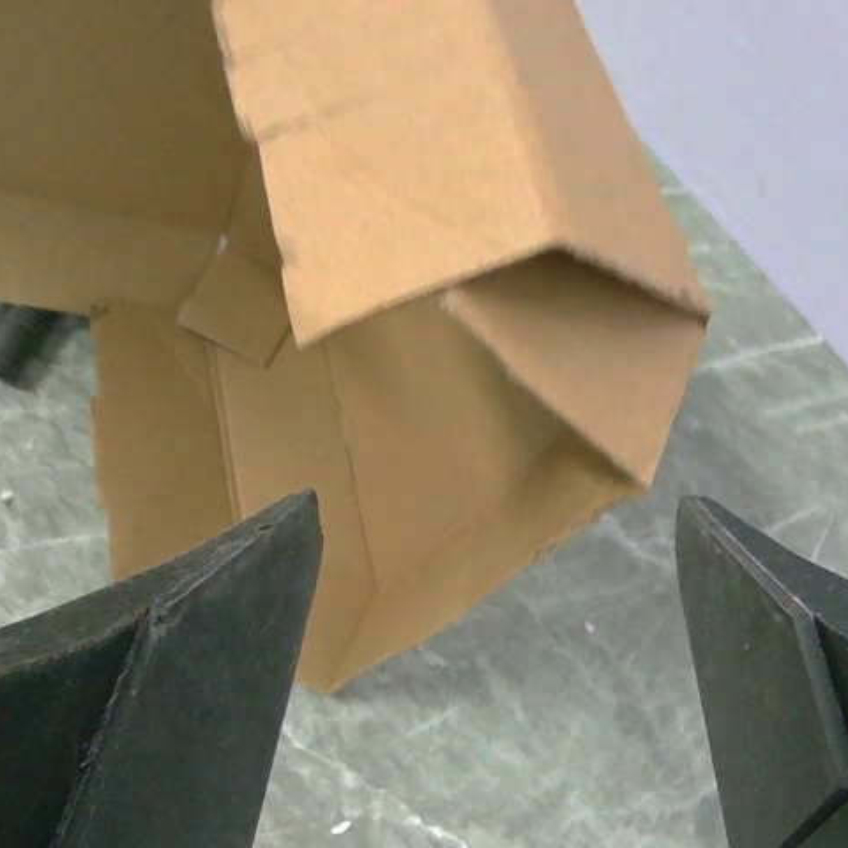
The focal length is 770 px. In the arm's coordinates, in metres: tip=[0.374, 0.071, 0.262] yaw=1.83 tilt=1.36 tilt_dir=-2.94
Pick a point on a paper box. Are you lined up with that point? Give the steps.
Paper box: pixel (396, 336)
Going straight down, the gripper lands at: (395, 702)
Error right in the picture ≈ -0.018 m
Error up in the picture ≈ 0.151 m
Picture right, in the arm's axes = (cos(yaw), sin(yaw)) = (cos(1.83), sin(1.83)) = (-0.256, 0.967)
Picture up, in the arm's axes = (-sin(yaw), cos(yaw)) = (-0.967, -0.256)
Move = error right * picture right + error up * picture up = -0.018 * (-0.256, 0.967) + 0.151 * (-0.967, -0.256) = (-0.141, -0.056) m
Goal = tip + move = (0.374, 0.071) + (-0.141, -0.056) = (0.233, 0.015) m
Length of the move = sqrt((-0.141)^2 + (-0.056)^2) = 0.152 m
Lined up (within 0.02 m)? 0.152 >= 0.02, so no
